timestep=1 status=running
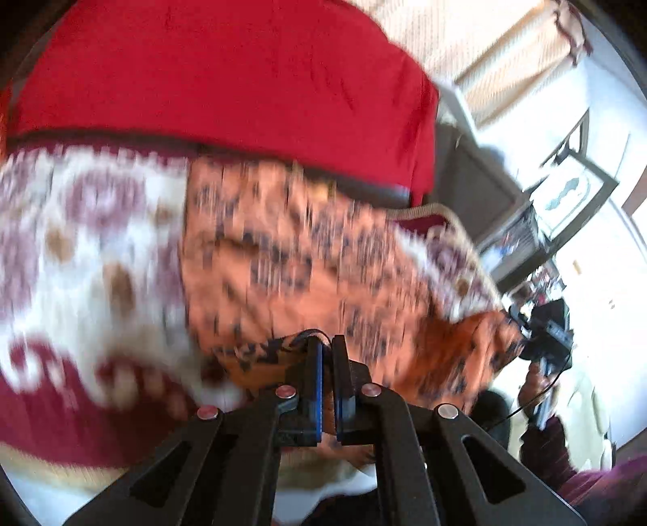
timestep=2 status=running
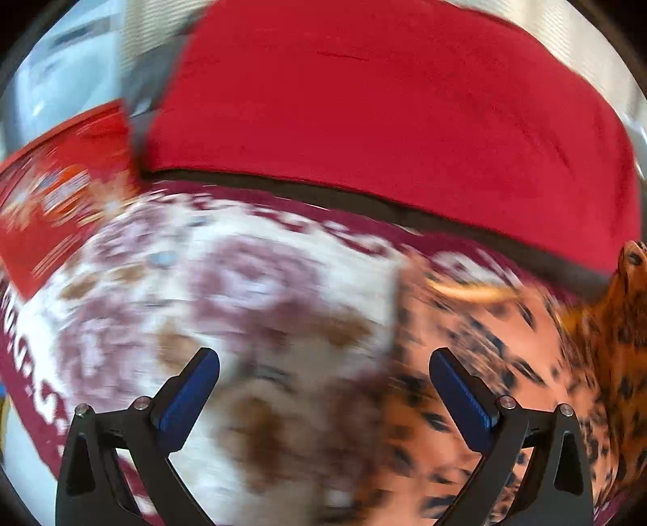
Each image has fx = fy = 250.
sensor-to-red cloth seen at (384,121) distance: 35.0 centimeters
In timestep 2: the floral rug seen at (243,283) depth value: 22.8 centimeters
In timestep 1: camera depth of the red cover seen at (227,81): 35.3 centimeters
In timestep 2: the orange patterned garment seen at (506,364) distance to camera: 14.8 centimeters
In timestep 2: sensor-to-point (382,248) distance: 28.8 centimeters
